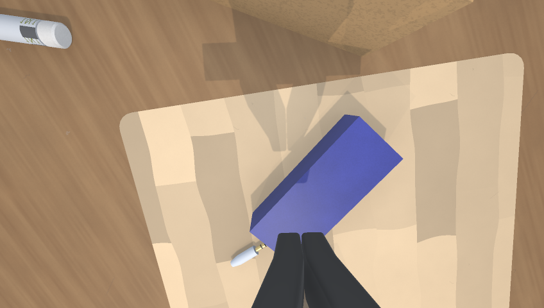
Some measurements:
What is the true 3D distance from the block near column 325, row 182 to the plug near column 246, row 255? Round it. Write numbers in words. -> nine centimetres
As seen in the photo, which lies farther from the camera: the plug near column 246, row 255 or the block near column 325, row 182? -> the plug
Can you tell how far point column 73, row 183 is from the camera? Round it. Write numbers in words. -> eighteen centimetres
